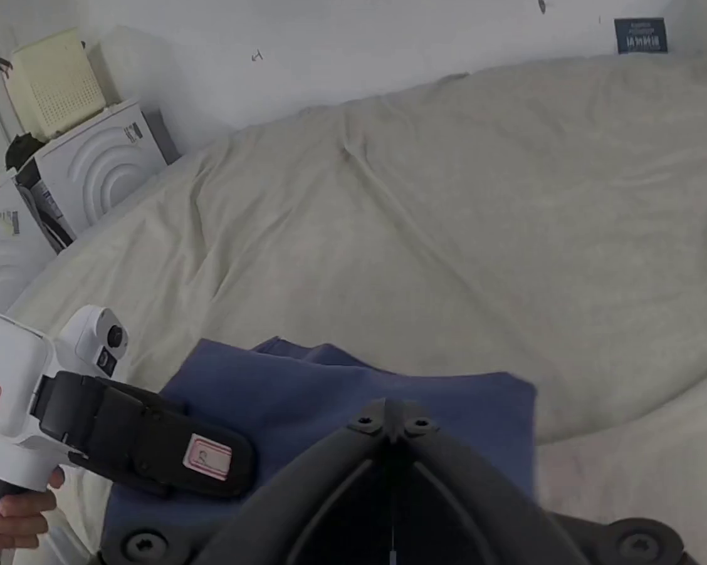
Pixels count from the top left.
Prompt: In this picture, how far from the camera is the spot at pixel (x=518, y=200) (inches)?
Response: 12.4 inches or so.

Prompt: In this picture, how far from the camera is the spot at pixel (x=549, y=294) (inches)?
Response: 8.9 inches or so.

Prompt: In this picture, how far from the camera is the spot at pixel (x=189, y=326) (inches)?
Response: 13.4 inches or so.

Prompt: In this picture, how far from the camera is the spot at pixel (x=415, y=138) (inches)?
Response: 20.8 inches or so.

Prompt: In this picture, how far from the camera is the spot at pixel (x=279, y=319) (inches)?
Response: 12.1 inches or so.

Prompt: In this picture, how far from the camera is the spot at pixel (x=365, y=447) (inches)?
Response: 3.1 inches or so.

